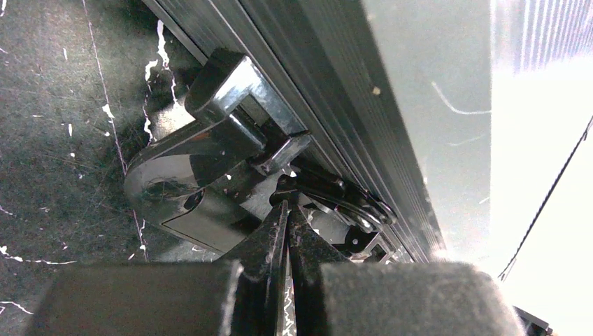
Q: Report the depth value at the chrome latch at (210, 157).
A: 3.6 in
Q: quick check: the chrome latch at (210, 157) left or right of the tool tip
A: left
